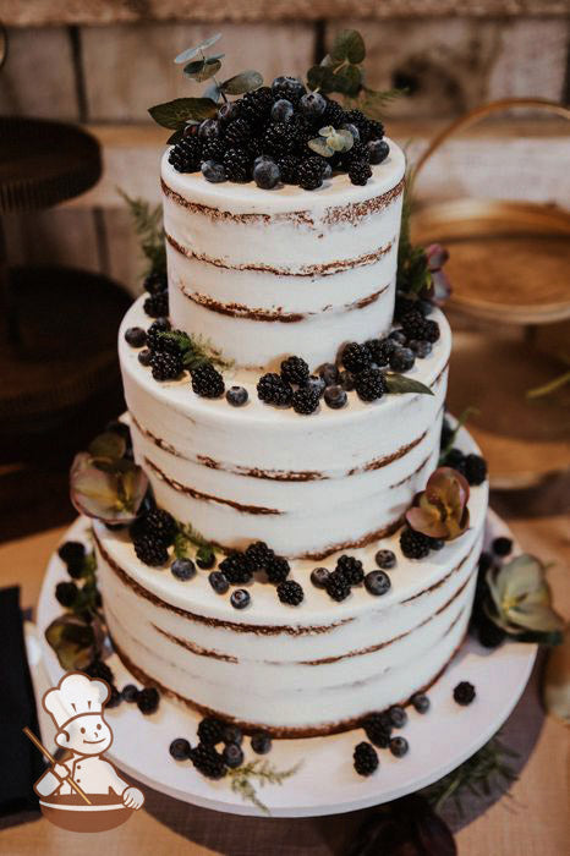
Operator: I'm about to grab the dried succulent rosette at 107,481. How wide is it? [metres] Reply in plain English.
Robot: Measured across, the dried succulent rosette at 107,481 comes to 0.062m.
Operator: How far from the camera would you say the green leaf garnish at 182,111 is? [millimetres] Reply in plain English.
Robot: The distance from the camera to the green leaf garnish at 182,111 is 890mm.
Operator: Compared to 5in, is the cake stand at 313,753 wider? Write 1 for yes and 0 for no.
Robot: 1
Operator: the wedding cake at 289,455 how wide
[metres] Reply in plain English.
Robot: Side to side, the width of the wedding cake at 289,455 is about 0.227m.
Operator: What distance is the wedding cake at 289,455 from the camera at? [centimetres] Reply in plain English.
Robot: The distance between the lens and the wedding cake at 289,455 is 87.3cm.
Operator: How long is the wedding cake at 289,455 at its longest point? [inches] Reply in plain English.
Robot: Tip to tip, the wedding cake at 289,455 measures about 16.9in.
